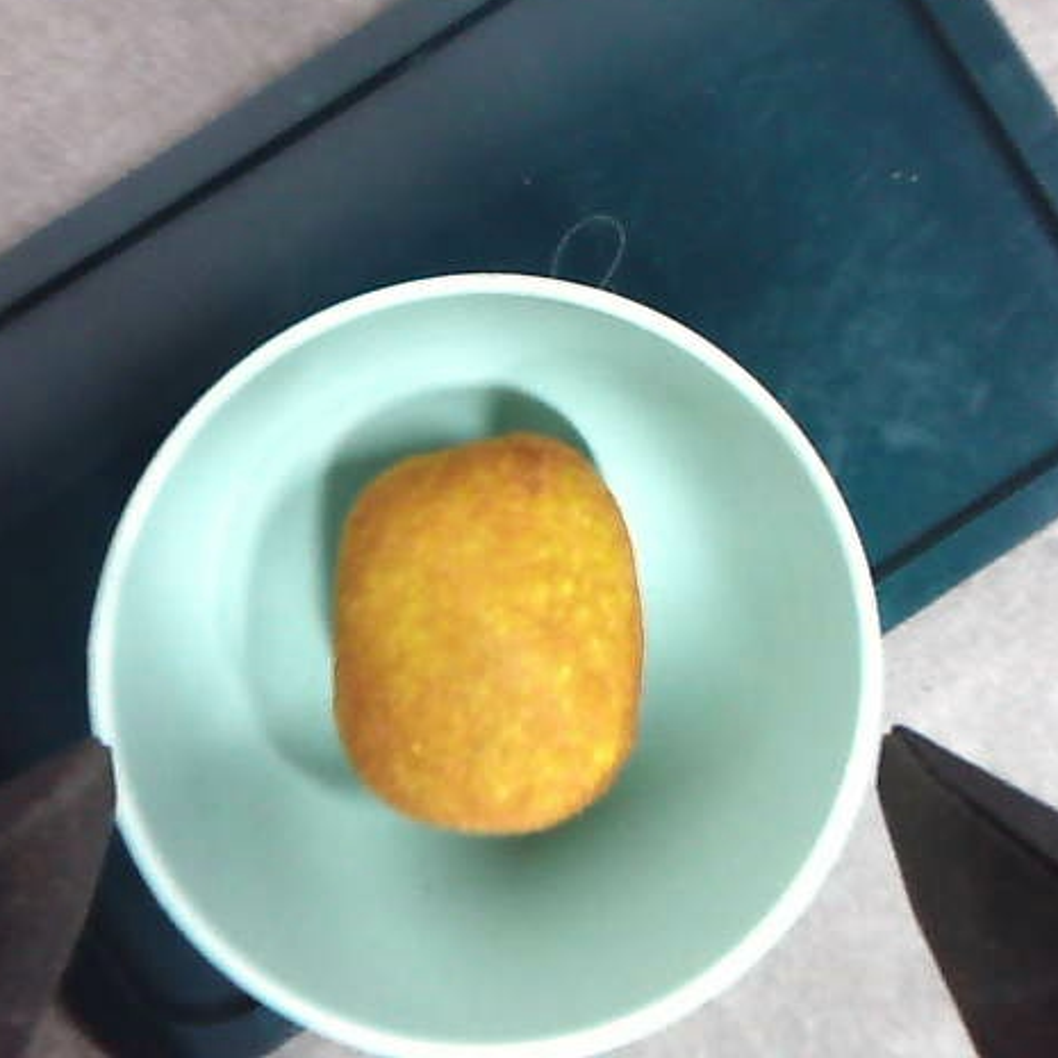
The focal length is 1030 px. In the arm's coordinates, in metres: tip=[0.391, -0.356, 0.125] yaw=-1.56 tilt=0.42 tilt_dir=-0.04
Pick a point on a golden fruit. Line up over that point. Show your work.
Golden fruit: pixel (490, 631)
Where the gripper would land: (502, 712)
Offset right in the picture ≈ -0.002 m
Offset up in the picture ≈ 0.013 m
Picture right, in the arm's axes = (cos(yaw), sin(yaw)) = (cos(-1.56), sin(-1.56)) = (0.011, -1.000)
Picture up, in the arm's axes = (-sin(yaw), cos(yaw)) = (1.000, 0.011)
Move = offset right · picture right + offset up · picture up = -0.002 · (0.011, -1.000) + 0.013 · (1.000, 0.011) = (0.013, 0.002) m
Target = tip + move = (0.391, -0.356) + (0.013, 0.002) = (0.404, -0.354) m
Length of the move = √(0.013² + 0.002²) = 0.013 m
Lined up already (within 0.02 m)? 0.013 < 0.02, so yes
